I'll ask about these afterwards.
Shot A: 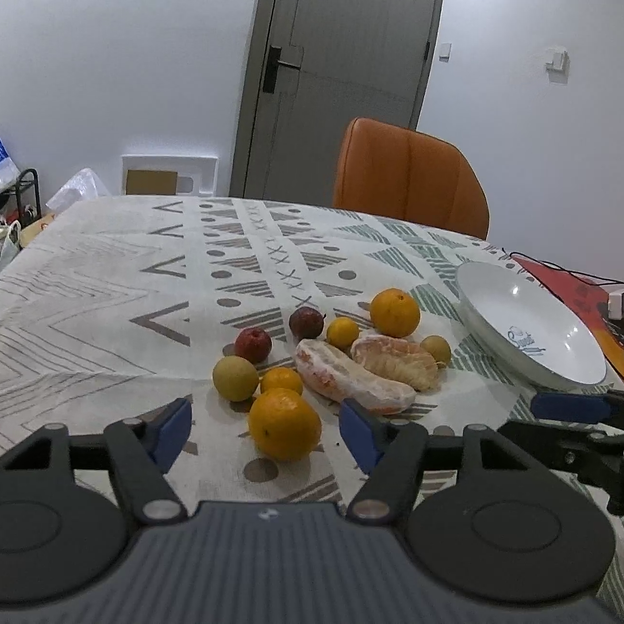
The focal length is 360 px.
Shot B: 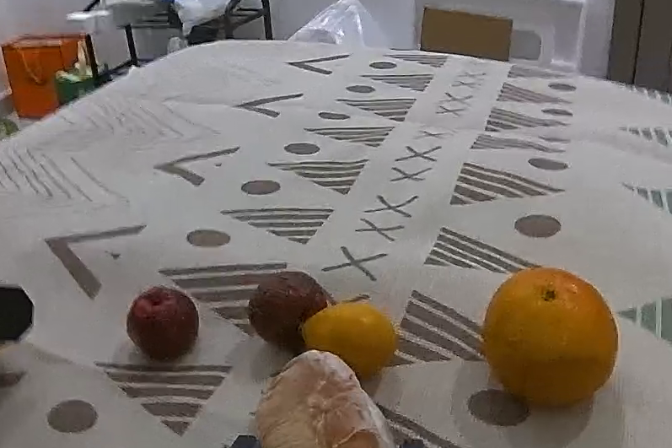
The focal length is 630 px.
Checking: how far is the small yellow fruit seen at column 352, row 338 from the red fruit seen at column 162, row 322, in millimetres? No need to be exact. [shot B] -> 64 millimeters
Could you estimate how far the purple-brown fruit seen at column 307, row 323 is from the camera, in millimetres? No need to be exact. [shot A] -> 253 millimeters
